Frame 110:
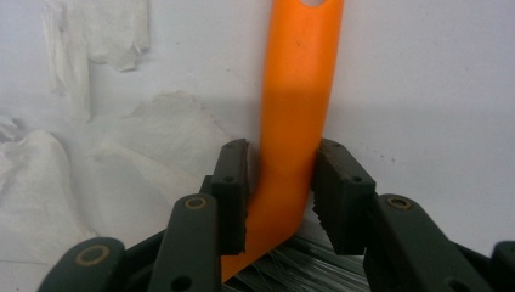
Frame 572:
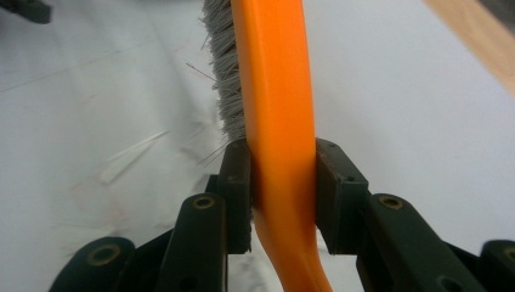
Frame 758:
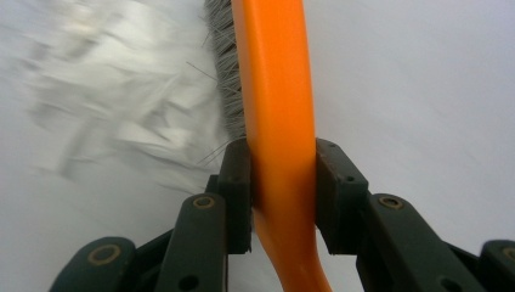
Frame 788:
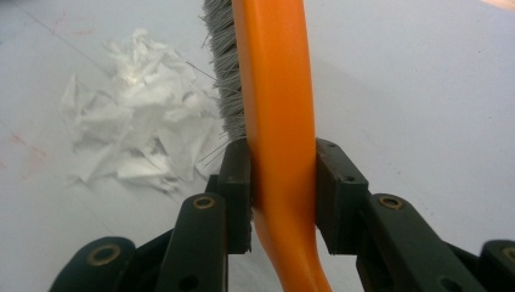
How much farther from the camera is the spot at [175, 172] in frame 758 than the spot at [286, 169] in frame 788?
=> 70 millimetres
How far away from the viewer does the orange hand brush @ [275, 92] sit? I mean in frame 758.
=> 83 millimetres
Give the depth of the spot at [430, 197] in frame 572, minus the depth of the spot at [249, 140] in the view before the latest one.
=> 129 millimetres
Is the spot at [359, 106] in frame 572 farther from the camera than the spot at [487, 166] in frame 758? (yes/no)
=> Yes
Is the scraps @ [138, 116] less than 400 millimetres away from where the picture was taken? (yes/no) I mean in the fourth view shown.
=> Yes
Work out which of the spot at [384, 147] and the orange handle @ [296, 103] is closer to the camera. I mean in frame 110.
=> The orange handle @ [296, 103]
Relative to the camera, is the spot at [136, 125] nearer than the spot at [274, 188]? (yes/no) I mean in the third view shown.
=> No
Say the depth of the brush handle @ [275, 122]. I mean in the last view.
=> 85 millimetres
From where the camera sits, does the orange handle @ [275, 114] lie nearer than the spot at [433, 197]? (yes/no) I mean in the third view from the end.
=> Yes
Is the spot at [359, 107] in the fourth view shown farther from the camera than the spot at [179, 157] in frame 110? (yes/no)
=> Yes
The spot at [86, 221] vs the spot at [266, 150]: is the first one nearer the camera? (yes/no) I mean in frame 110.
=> No
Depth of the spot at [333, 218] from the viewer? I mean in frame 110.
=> 75 millimetres
